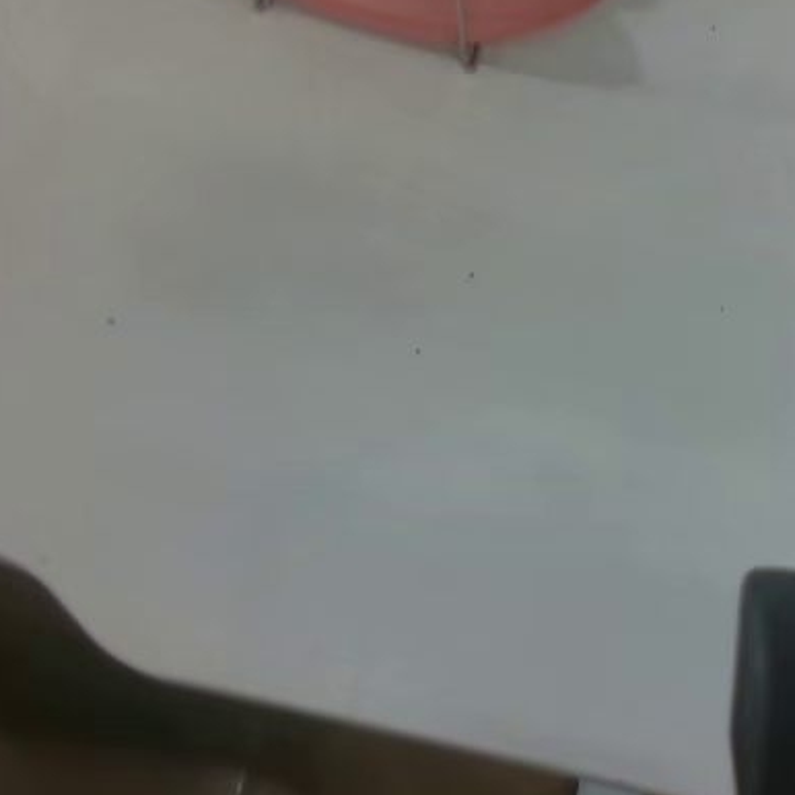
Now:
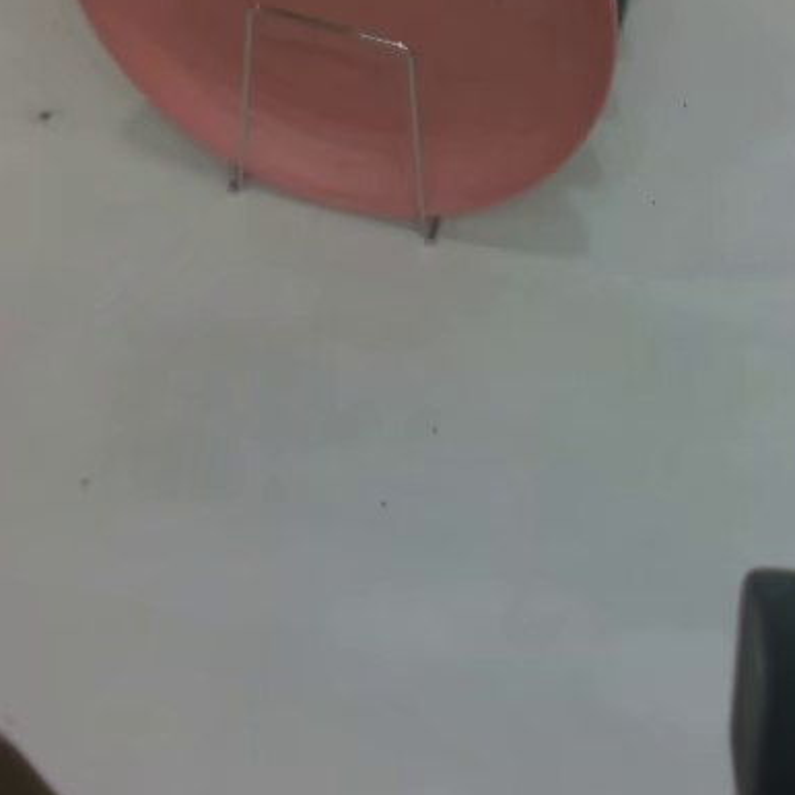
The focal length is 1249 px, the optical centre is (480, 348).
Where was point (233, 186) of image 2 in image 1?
[260, 4]
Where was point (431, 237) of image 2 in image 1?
[471, 65]
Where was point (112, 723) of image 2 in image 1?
[143, 567]
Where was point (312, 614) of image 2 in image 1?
[342, 464]
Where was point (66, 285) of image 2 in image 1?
[86, 112]
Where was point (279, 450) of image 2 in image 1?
[309, 293]
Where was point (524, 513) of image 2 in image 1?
[561, 365]
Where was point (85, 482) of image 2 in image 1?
[110, 323]
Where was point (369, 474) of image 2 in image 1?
[402, 321]
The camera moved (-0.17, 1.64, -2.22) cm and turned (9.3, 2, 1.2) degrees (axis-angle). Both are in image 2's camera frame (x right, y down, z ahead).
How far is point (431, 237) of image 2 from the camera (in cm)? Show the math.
Match in image 1: (471, 65)
Lens distortion: small
With the camera's turn undone = (471, 65) rotated by (-9.3, -2, -1.2) degrees = (424, 273)
Parallax in y = 273 - 237 = 36 px
Pixels from centre = 273 - 348 = -75 px
Depth = (focal length × move down - pixels from centre × move ahead) / parallax = (1249 × 1.64 - (-75) × (-2.22)) / 36 = (2048.36 - 166.5) / 36 = 1881.86 / 36 = 52.3 cm
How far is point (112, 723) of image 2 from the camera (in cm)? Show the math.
Match in image 1: (143, 567)
Lens distortion: small
With the camera's turn undone = (143, 567) rotated by (-9.3, -2, -1.2) degrees = (87, 796)
Parallax in y = 796 - 723 = 73 px
Pixels from centre = 796 - 348 = 448 px
Depth = (focal length × move down - pixels from centre × move ahead) / parallax = (1249 × 1.64 - 448 × (-2.22)) / 73 = (2048.36 - (-994.56)) / 73 = 3042.92 / 73 = 41.7 cm
